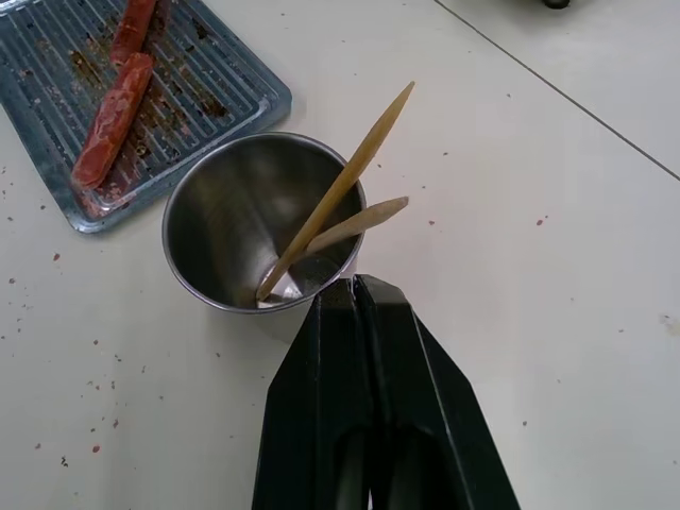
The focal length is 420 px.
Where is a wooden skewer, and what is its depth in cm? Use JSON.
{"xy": [378, 213], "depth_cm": 15.1}
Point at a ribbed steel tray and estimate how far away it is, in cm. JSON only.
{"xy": [210, 92], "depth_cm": 27.9}
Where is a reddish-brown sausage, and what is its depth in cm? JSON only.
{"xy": [114, 117], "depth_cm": 25.8}
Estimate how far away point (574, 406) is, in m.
0.193
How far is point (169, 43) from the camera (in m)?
0.304
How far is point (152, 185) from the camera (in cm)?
24.6
